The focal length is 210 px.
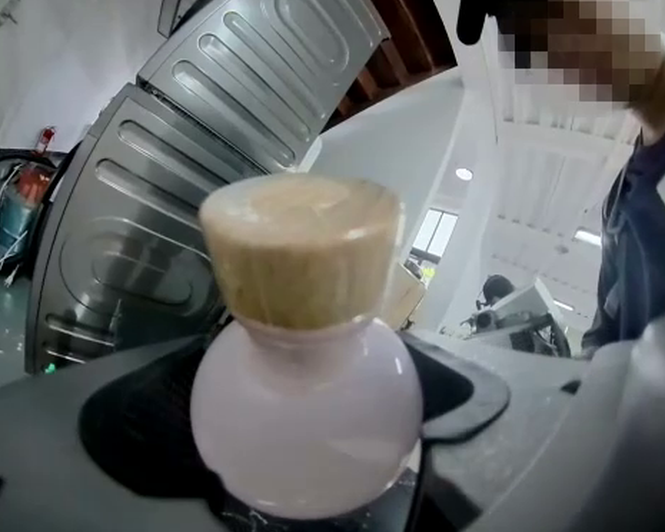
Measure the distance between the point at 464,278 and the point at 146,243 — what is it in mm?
2072

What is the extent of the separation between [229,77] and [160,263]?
19.15 inches

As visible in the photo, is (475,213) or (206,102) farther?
(475,213)

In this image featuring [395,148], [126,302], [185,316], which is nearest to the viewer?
[126,302]

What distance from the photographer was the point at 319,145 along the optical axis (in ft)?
2.167

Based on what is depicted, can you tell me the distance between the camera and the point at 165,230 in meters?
0.413

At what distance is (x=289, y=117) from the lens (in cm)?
50.6

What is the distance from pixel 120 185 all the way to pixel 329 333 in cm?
53.1

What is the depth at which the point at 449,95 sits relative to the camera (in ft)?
4.228

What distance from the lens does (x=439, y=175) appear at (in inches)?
48.63

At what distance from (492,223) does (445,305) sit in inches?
100.57

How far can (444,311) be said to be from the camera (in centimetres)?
175.4

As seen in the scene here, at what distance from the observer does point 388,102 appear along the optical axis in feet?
4.952

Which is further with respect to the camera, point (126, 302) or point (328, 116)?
point (328, 116)

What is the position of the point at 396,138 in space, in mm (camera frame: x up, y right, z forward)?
(954, 514, 1452)

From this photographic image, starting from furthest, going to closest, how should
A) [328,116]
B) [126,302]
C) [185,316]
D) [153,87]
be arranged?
1. [328,116]
2. [185,316]
3. [126,302]
4. [153,87]

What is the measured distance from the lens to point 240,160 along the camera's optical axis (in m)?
0.471

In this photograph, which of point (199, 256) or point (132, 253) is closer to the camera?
point (132, 253)

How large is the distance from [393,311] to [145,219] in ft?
2.628

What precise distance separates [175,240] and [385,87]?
1.948 meters

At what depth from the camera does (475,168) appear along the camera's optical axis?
1.953 m

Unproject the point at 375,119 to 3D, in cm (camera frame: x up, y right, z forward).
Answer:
(125.9, 40.7, 161.9)

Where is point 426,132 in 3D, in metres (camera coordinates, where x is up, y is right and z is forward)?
(0.934, 0.707, 1.330)
